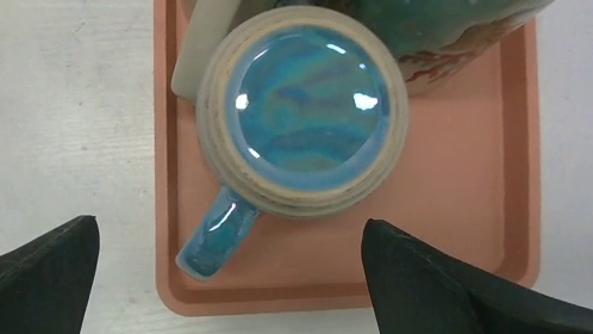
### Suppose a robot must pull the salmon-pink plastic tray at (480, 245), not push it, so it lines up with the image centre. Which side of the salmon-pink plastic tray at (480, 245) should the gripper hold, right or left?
Left

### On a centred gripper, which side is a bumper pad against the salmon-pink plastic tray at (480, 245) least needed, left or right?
Left

